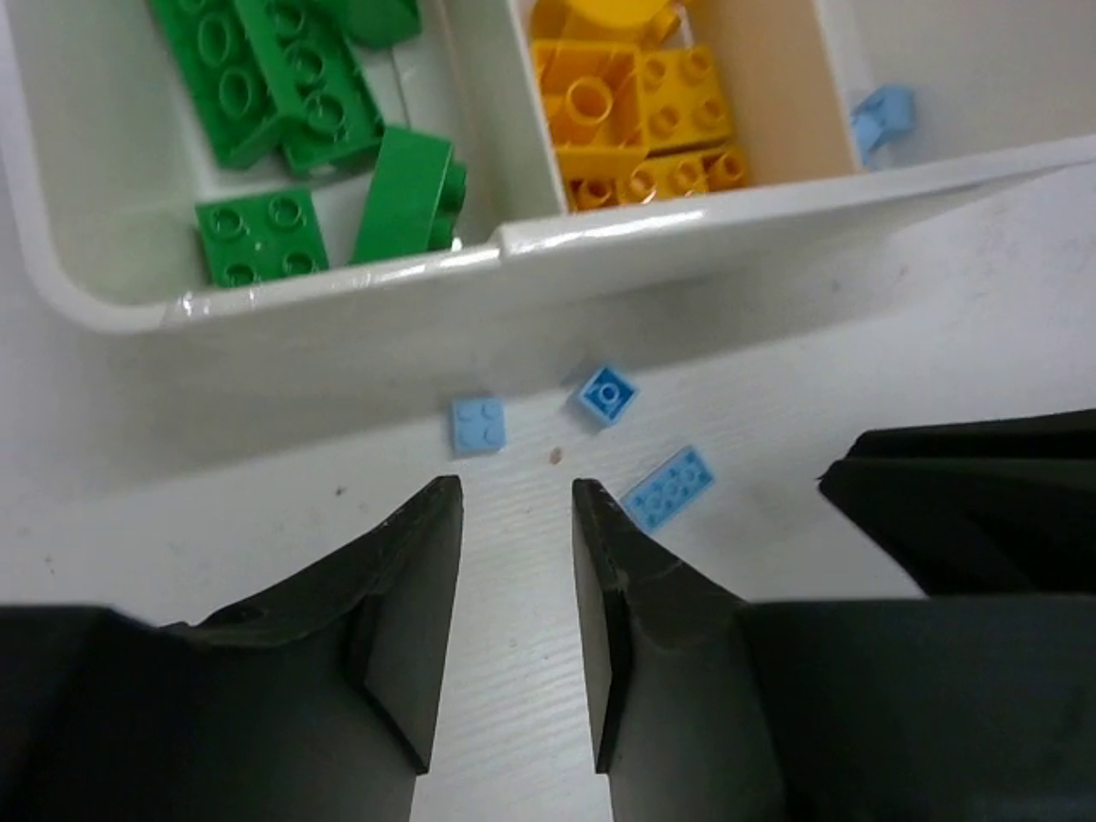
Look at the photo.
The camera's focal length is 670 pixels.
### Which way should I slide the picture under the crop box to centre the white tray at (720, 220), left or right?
left

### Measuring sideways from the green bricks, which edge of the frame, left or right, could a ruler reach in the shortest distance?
left

